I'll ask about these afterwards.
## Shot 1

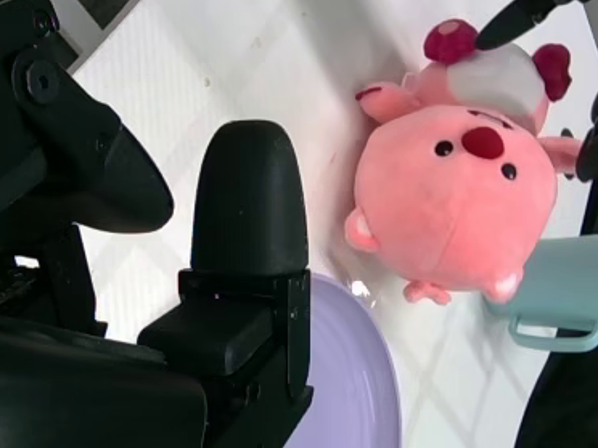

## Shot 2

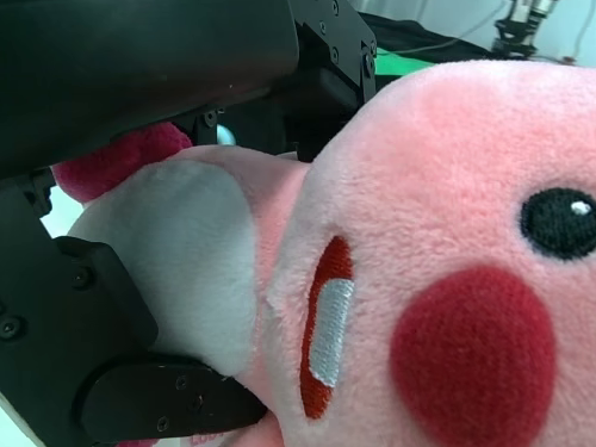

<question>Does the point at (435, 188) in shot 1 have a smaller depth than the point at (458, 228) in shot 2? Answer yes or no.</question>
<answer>no</answer>
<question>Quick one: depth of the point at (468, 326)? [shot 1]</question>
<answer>about 58.2 cm</answer>
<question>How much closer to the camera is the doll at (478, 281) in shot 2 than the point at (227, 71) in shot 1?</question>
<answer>29.3 cm</answer>
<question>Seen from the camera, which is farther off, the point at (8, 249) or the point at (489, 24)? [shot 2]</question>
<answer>the point at (489, 24)</answer>
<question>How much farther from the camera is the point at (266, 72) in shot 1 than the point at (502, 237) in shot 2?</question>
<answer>31.9 cm</answer>
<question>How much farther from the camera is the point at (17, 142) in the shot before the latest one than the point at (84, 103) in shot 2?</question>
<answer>2.6 cm</answer>
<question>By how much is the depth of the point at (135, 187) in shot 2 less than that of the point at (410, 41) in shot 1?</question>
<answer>42.5 cm</answer>
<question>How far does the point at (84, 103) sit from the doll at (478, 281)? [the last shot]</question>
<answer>about 5.7 cm</answer>
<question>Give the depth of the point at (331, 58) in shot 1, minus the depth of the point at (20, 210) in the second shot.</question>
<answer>36.3 cm</answer>
